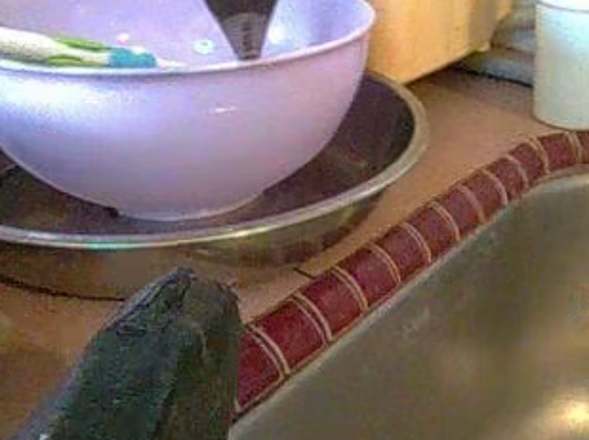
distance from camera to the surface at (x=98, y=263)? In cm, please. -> Approximately 21.0 centimetres.
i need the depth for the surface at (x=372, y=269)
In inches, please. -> I'd say 9.9 inches.
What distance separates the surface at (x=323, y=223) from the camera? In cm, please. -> About 22.1 centimetres from the camera.
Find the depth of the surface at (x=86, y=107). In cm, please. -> The depth is 21.7 centimetres.
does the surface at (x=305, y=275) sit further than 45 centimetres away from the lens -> no
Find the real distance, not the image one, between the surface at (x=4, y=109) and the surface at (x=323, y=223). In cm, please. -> They're about 9.6 centimetres apart.
